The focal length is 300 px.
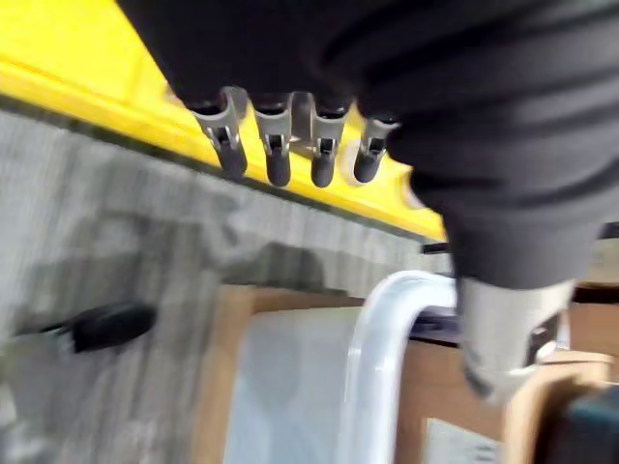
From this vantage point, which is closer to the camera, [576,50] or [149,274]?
[576,50]

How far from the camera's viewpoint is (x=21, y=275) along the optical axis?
441mm

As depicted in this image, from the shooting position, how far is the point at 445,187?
0.064 m

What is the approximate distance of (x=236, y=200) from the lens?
2.038 ft

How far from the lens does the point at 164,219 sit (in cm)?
54.8

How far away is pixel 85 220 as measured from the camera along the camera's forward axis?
0.488 metres

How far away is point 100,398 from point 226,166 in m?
0.517

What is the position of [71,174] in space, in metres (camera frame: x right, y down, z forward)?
(-0.389, -0.119, 0.481)

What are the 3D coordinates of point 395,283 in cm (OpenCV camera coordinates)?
(5.6, 2.4, 21.6)

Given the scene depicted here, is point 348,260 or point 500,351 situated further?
point 348,260

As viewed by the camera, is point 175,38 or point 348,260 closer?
point 175,38

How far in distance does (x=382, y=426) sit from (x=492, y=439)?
6.4cm

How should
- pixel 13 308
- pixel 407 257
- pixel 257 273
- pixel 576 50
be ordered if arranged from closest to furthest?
pixel 576 50, pixel 13 308, pixel 257 273, pixel 407 257

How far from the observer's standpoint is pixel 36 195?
0.456 metres

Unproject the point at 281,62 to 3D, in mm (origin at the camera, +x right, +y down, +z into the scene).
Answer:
(-8, -43, 70)

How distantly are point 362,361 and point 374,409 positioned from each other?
31 mm

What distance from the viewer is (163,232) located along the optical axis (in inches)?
21.57

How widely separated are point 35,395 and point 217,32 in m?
0.604

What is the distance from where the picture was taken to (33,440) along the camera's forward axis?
437 mm

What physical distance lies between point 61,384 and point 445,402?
55.1 cm

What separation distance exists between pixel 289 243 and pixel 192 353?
0.295 meters

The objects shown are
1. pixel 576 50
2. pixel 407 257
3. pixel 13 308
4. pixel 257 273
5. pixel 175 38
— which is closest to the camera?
pixel 576 50

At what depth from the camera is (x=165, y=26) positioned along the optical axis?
2.61 inches
